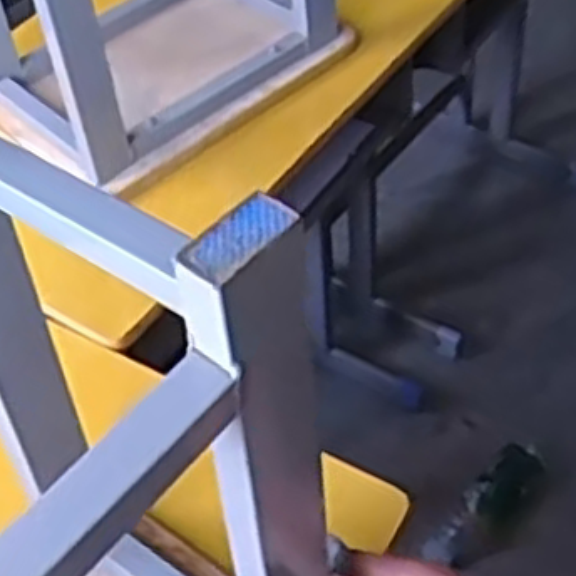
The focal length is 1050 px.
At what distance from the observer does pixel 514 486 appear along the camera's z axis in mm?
1503

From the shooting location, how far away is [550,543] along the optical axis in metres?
1.458

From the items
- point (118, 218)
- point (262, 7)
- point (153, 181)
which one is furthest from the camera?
point (262, 7)

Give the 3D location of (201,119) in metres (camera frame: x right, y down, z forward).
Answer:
(-0.080, -0.156, 0.960)

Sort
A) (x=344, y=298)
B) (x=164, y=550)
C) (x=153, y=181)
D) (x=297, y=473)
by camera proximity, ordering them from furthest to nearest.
(x=344, y=298), (x=297, y=473), (x=153, y=181), (x=164, y=550)

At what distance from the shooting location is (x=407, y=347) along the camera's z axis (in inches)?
67.24

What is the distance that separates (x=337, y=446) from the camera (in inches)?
63.70

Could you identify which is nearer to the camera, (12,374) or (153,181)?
(12,374)

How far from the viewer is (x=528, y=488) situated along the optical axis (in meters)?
1.503

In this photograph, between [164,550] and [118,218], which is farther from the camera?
[164,550]

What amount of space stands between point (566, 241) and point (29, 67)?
1.208 meters

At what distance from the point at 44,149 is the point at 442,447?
2.877ft

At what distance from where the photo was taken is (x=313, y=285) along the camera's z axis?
1681 mm

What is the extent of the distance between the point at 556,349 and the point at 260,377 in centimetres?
47.7

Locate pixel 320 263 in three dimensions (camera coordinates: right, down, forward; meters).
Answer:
(0.052, -0.040, 1.683)

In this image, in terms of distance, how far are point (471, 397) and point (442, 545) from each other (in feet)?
0.954

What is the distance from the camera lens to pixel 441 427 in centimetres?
163.7

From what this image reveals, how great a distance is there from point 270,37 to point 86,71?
25.3 cm

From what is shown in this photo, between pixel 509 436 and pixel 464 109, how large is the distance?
659 mm

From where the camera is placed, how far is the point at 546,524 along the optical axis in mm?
1476

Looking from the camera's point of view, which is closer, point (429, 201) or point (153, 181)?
point (153, 181)

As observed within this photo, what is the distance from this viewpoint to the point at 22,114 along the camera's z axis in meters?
0.980

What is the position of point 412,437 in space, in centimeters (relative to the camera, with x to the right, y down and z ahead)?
(18.9, 22.4, 163.1)
